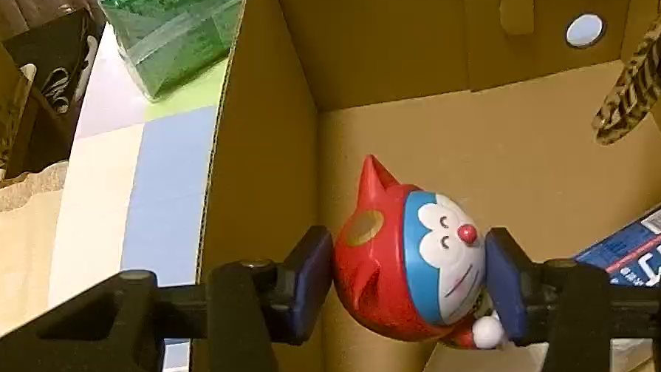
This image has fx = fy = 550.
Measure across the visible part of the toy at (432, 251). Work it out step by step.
Actual size ~ 4.0 cm
Endpoints: (401, 340), (451, 200)
Size in pixels = sqrt((451 - 401)**2 + (340 - 200)**2) = 149 px
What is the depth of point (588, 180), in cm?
29.4
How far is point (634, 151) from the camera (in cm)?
30.1
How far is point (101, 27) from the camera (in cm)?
141.4
